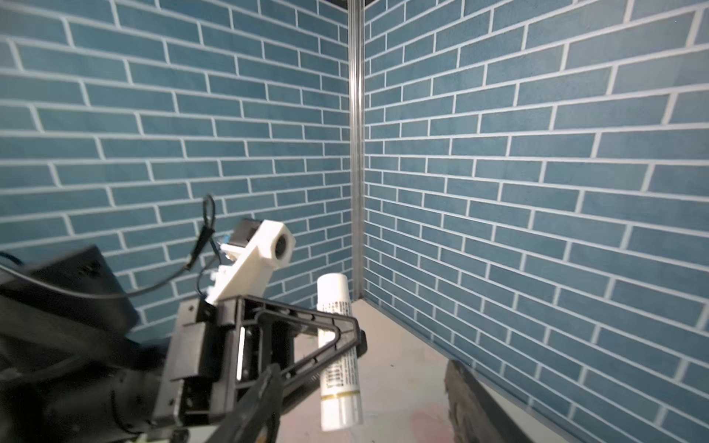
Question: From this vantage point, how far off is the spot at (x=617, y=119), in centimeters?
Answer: ~36.1 centimeters

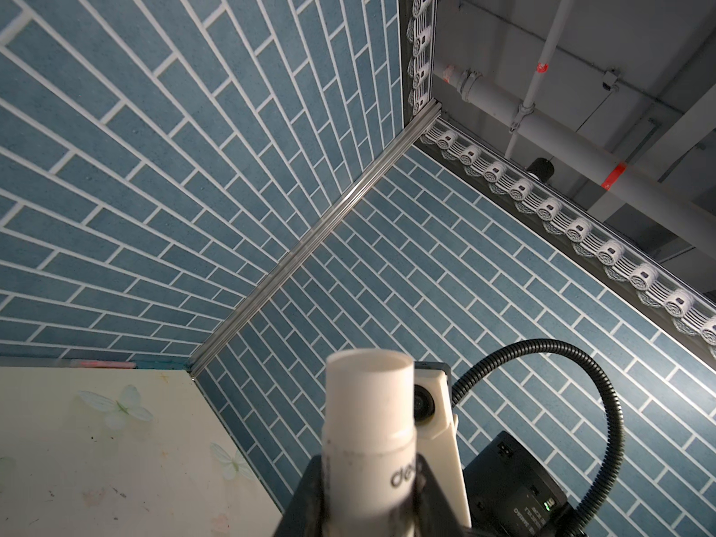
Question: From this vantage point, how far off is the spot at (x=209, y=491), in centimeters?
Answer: ~51.7 centimeters

